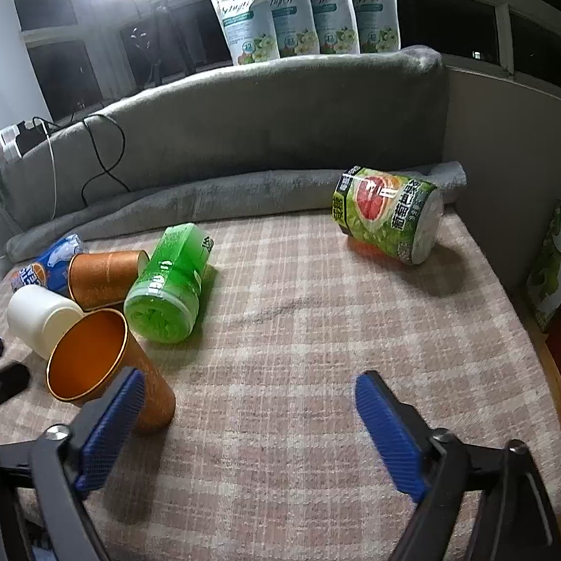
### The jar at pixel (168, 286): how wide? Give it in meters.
0.058 metres

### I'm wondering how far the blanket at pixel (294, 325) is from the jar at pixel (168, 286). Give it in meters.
0.114 metres

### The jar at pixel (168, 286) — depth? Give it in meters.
0.244 metres

